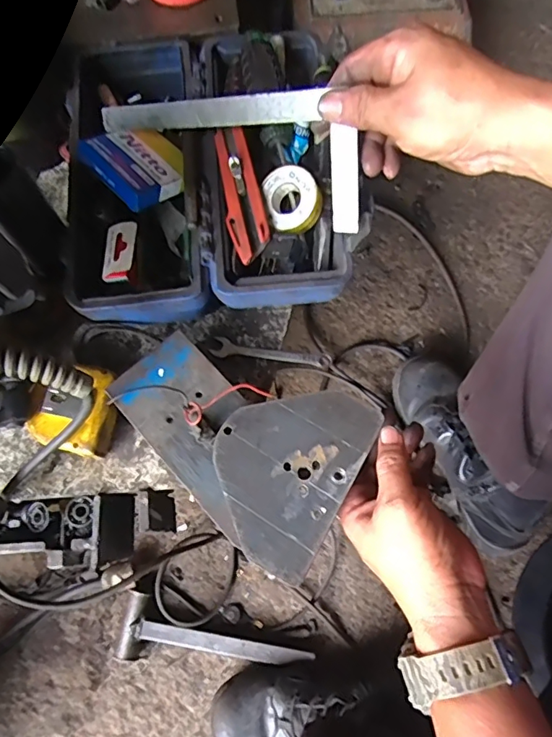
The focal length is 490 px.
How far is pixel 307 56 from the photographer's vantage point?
483 millimetres

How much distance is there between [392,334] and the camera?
2.576 ft

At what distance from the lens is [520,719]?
27.1 centimetres

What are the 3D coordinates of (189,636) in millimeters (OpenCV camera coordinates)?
(-112, 348, 640)

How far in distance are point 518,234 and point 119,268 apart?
67.4 centimetres

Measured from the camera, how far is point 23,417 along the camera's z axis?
1.296ft

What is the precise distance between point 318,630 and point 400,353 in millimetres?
412

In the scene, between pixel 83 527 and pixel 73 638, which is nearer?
pixel 83 527

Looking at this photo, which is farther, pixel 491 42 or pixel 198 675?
pixel 491 42

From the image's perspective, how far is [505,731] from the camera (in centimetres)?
26.6

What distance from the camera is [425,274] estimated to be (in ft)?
2.651

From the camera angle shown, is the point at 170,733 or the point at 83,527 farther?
the point at 170,733

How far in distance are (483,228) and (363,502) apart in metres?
0.628

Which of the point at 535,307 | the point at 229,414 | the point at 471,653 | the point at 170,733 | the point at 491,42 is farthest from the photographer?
the point at 491,42

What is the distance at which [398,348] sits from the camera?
0.775 meters

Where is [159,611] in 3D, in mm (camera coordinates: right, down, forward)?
(-148, 308, 626)

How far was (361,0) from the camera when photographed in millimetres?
568

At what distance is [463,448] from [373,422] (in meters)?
0.298

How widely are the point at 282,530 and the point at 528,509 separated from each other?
1.173 feet

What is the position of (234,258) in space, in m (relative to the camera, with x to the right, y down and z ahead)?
(-0.035, -0.092, 0.411)

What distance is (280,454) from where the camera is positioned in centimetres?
37.1

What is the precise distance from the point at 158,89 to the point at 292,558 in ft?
1.550

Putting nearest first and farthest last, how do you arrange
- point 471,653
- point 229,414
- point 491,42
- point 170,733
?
point 471,653 < point 229,414 < point 170,733 < point 491,42
